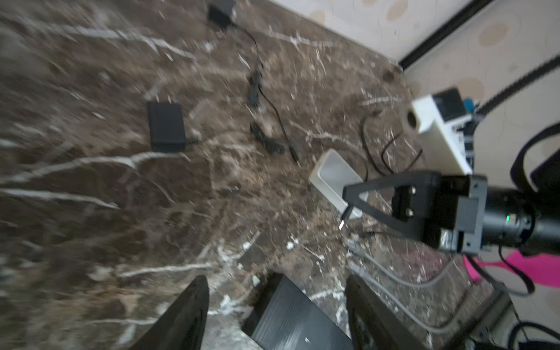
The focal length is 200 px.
1. Tell me the distance from the camera to the small black adapter at (222, 13).
1) 19.6 centimeters
2) 52.9 centimeters
3) 32.2 centimeters
4) 86.7 centimeters
3)
2. The black adapter block at (168, 136): how long?
1) 3.9 centimeters
2) 5.9 centimeters
2)
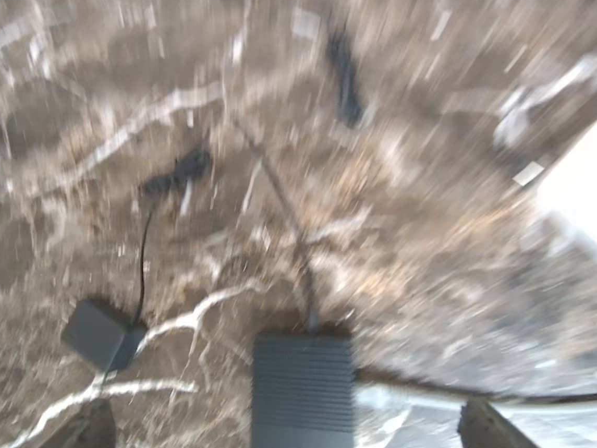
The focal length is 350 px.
3. Tell me the distance from the camera to the black switch at (102, 333).
1) 25.7 centimeters
2) 43.4 centimeters
1)
4. The black switch at (102, 333): how long?
1) 3.0 centimeters
2) 1.7 centimeters
3) 5.4 centimeters
4) 9.7 centimeters
3)
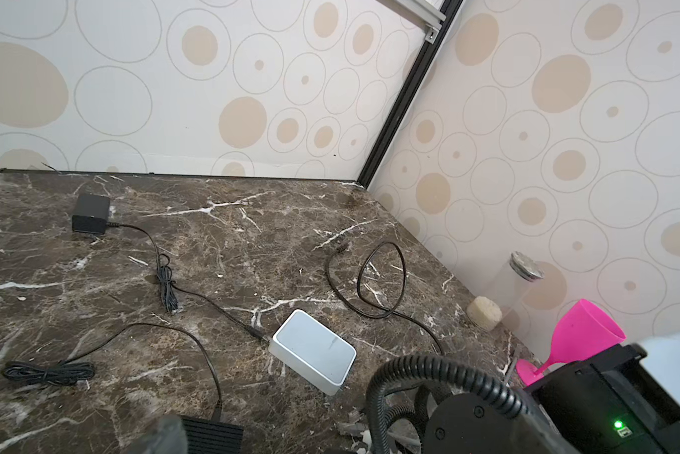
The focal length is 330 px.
5. Tell me the distance from the camera to the white box.
1) 43.3 centimeters
2) 173.6 centimeters
3) 86.7 centimeters
1)
6. The white box: how long?
1) 2.4 centimeters
2) 5.0 centimeters
3) 10.3 centimeters
3)
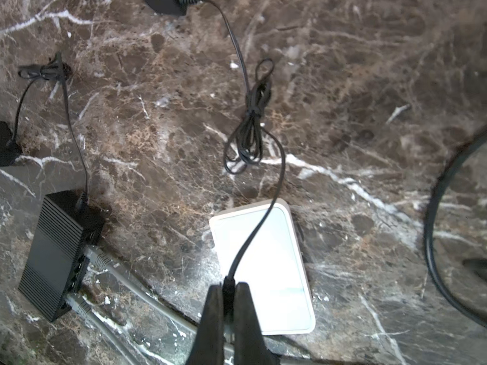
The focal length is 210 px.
7. Tell me the distance from the camera to the black box at (66, 230).
1) 50.7 centimeters
2) 23.6 centimeters
3) 11.0 centimeters
2)
